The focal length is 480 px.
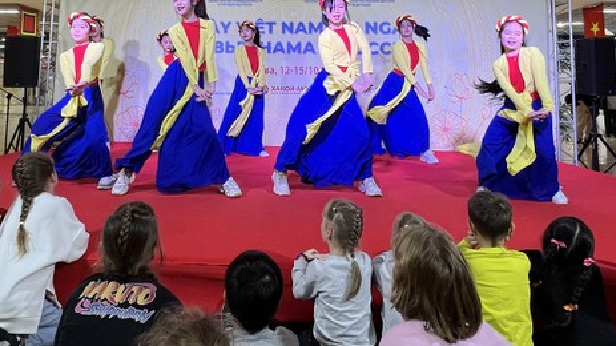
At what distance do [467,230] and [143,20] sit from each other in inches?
188

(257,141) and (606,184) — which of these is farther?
(257,141)

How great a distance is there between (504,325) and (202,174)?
2443 mm

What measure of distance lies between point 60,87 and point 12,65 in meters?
0.59

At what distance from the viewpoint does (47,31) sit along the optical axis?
597cm

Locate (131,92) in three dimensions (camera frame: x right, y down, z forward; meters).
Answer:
(-2.26, -1.03, 5.82)

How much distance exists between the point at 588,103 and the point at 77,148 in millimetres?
7316

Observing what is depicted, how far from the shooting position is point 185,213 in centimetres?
301

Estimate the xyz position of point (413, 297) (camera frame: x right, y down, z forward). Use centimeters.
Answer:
(27, 32, 131)

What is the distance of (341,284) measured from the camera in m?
1.83

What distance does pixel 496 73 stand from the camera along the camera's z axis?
12.1 ft

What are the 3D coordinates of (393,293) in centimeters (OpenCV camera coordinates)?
(23, 34, 141)

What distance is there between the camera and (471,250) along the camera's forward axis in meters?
1.85

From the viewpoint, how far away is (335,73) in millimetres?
3670

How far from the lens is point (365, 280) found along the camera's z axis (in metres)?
1.88

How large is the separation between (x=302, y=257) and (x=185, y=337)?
3.81ft

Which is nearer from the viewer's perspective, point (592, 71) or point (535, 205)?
point (535, 205)

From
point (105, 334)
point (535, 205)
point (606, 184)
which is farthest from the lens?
point (606, 184)

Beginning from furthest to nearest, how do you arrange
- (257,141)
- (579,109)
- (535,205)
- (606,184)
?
1. (579,109)
2. (257,141)
3. (606,184)
4. (535,205)

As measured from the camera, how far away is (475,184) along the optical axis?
4.19 meters

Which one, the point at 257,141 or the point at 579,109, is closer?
the point at 257,141

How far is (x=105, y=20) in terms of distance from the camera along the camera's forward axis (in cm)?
575

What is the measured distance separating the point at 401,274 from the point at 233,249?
123 centimetres
